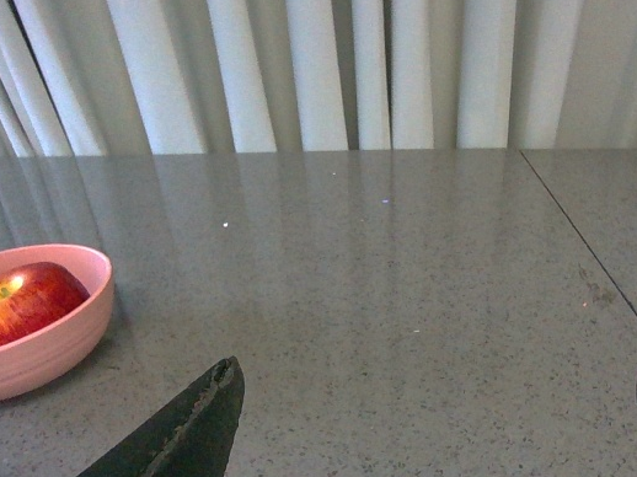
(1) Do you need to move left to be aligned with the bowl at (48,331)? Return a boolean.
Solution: true
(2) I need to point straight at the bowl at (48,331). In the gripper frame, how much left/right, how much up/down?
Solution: 19.9 centimeters left / 10.3 centimeters down
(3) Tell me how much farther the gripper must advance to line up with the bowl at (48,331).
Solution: 13.9 centimeters
